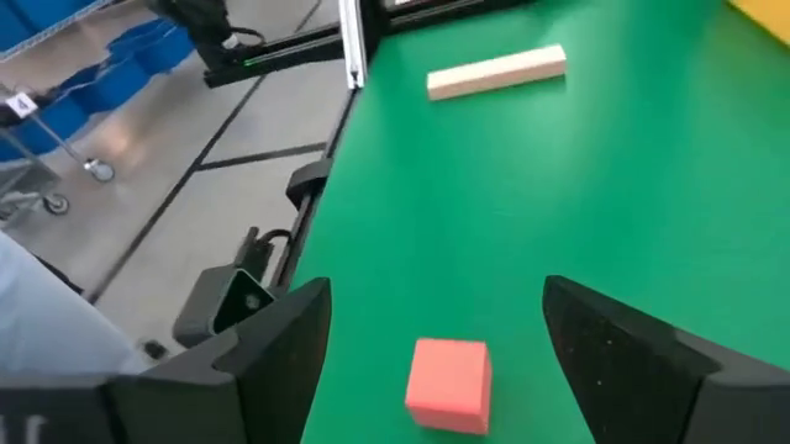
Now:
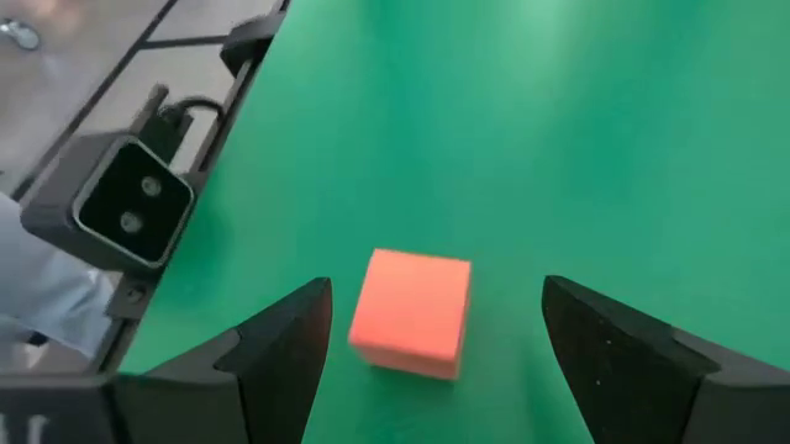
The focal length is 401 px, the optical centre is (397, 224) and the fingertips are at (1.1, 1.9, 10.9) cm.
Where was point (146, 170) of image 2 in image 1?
[248, 290]
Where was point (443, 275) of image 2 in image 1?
[469, 353]
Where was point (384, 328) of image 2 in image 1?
[428, 394]
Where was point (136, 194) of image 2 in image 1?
[242, 308]
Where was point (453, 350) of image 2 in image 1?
[479, 407]
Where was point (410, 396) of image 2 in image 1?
out of view
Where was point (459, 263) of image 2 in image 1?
[480, 343]
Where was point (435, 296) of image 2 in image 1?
[463, 368]
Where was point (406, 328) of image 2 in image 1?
[445, 393]
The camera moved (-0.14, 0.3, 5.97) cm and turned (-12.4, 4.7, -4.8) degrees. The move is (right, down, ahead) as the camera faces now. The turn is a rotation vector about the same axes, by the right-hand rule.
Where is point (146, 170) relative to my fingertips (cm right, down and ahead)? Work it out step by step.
In image 1: (248, 290)
Lens distortion: small
Corrected for the turn = (248, 290) rotated by (12.4, -4.7, 4.8) degrees = (209, 189)
Parallax in x = 209 − 146 = 63 px
Pixels from centre = 209 − 397 = -188 px
Depth = (focal length × move right − pixels from centre × move ahead) / parallax = (401 × (-0.14) − (-188) × 5.97) / 63 = (-56.14 − (-1122.36)) / 63 = 1066.22 / 63 = 16.9 cm
Right of the camera = (x − centre x) × depth / focal length = (146 − 397) × 16.9 / 401 = -10.6 cm
Down from the camera = (y − centre y) × depth / focal length = (170 − 224) × 16.9 / 401 = -2.3 cm
From the fingertips = (right, down, depth) − fingertips = (-10.6, -2.3, 16.9) − (1.1, 1.9, 10.9) = (-11.7, -4.2, 6.0) cm
Between the fingers? no
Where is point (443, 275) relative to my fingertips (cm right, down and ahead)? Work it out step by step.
In image 1: (469, 353)
Lens distortion: small
Corrected for the turn = (469, 353) rotated by (12.4, -4.7, 4.8) degrees = (426, 265)
Parallax in x = 426 − 443 = -17 px
Pixels from centre = 426 − 397 = 29 px
Depth = (focal length × move right − pixels from centre × move ahead) / parallax = (401 × (-0.14) − 29 × 5.97) / (-17) = (-56.14 − 173.13) / (-17) = -229.27 / (-17) = 13.5 cm
Right of the camera = (x − centre x) × depth / focal length = (443 − 397) × 13.5 / 401 = 1.5 cm
Down from the camera = (y − centre y) × depth / focal length = (275 − 224) × 13.5 / 401 = 1.7 cm
From the fingertips = (right, down, depth) − fingertips = (1.5, 1.7, 13.5) − (1.1, 1.9, 10.9) = (0.4, -0.2, 2.6) cm
Between the fingers? no
